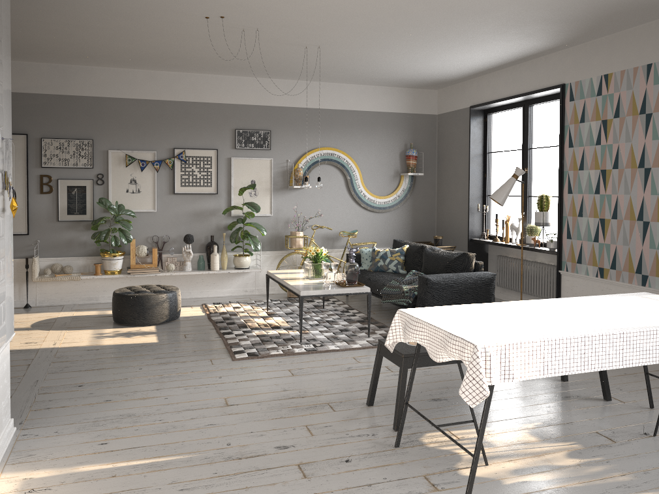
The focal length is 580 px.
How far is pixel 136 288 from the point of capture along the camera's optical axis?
255 inches

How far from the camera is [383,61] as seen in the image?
22.1ft

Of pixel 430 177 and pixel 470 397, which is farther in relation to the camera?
pixel 430 177

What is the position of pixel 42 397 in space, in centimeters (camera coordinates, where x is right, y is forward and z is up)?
(-202, 413, -105)

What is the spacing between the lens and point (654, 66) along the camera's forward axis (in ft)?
16.7

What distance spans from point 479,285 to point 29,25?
511 centimetres

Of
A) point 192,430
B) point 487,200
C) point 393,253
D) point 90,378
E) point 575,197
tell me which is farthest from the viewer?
point 487,200

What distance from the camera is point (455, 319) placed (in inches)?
122

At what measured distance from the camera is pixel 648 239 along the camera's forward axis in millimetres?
5259

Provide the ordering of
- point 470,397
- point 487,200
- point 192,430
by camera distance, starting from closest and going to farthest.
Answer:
1. point 470,397
2. point 192,430
3. point 487,200

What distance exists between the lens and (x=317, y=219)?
8294 mm

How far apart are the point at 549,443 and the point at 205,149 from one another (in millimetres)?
5714

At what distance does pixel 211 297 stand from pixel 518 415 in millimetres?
4881

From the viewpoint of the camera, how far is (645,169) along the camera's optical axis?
5.25m

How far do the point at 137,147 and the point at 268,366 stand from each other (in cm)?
395

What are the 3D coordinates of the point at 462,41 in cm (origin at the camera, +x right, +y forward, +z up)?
(137, 582, 211)

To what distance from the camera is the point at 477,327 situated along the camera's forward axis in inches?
115

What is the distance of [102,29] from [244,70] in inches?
86.6

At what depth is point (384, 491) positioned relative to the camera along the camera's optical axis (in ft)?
9.52

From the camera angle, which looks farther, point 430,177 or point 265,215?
point 430,177

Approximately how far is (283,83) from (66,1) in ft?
12.0

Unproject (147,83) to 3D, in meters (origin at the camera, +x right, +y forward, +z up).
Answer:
(-2.37, 7.37, 2.12)
